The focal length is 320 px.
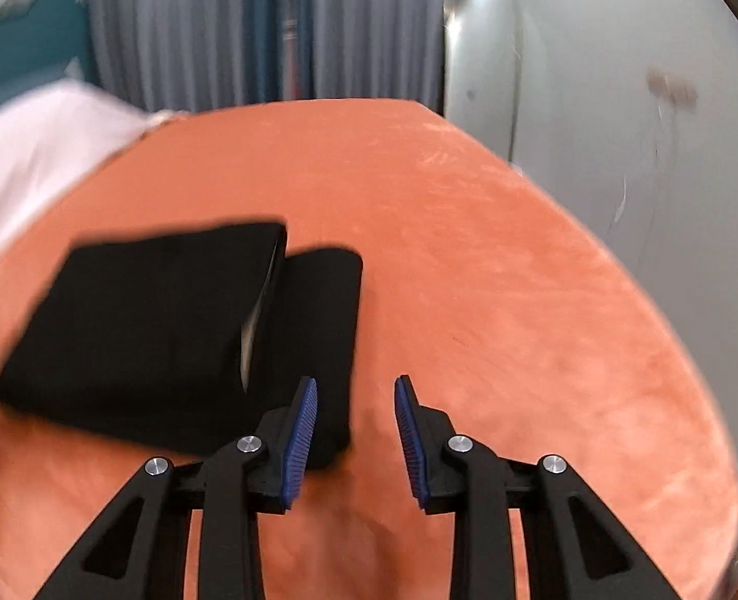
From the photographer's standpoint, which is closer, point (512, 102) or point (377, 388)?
point (377, 388)

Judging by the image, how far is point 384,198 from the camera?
0.354m

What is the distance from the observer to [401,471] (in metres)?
0.133

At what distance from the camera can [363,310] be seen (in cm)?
21.4

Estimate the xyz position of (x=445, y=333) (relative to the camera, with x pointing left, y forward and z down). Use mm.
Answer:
(-49, 201, 22)

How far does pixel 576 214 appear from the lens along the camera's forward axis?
1.220m

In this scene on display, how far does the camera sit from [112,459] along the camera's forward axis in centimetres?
11.5

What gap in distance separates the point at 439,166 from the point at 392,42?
156.5cm

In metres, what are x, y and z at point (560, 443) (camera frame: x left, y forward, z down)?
(-0.107, 0.141, 0.079)

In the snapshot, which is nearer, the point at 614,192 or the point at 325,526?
the point at 325,526

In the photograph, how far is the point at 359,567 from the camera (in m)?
0.097

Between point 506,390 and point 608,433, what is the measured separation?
7.8cm

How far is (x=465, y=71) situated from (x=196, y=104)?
186.2 centimetres

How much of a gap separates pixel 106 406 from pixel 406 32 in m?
2.042

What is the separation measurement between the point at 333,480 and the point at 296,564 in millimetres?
44

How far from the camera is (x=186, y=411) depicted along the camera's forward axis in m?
0.140

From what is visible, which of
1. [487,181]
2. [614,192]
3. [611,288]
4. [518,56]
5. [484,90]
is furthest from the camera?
[484,90]

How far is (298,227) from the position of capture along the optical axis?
0.295m

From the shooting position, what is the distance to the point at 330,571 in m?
0.094

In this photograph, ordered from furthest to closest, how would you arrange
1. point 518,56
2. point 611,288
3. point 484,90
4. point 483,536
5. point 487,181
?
point 484,90, point 518,56, point 487,181, point 611,288, point 483,536

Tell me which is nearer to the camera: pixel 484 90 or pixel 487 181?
pixel 487 181

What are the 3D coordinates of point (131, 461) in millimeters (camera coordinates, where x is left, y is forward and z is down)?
(124, 118, 85)

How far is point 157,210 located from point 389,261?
1.012 feet
